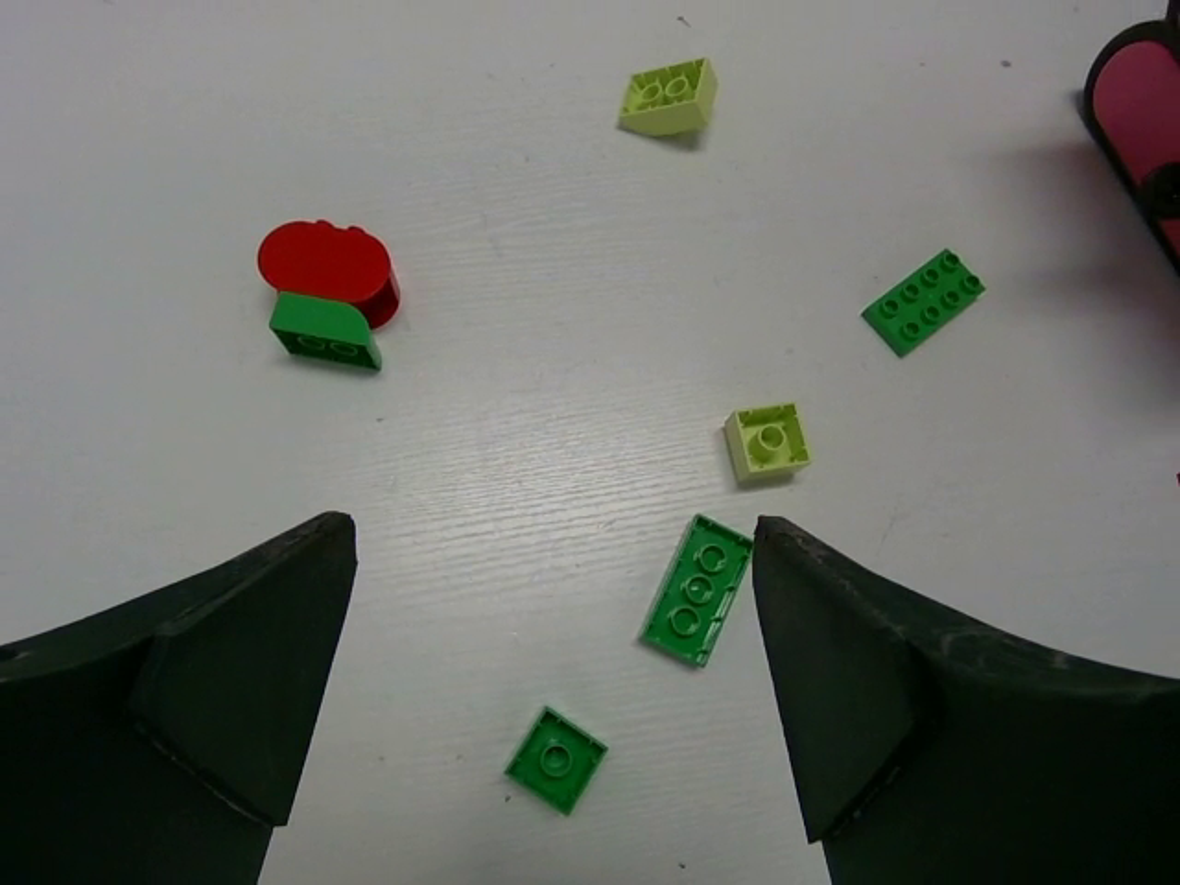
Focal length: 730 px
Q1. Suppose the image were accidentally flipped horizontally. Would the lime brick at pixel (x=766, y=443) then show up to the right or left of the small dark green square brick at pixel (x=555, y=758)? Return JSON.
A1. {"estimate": "left"}

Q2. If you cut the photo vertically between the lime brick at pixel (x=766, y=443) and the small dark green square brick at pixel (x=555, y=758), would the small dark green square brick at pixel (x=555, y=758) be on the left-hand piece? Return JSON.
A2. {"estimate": "yes"}

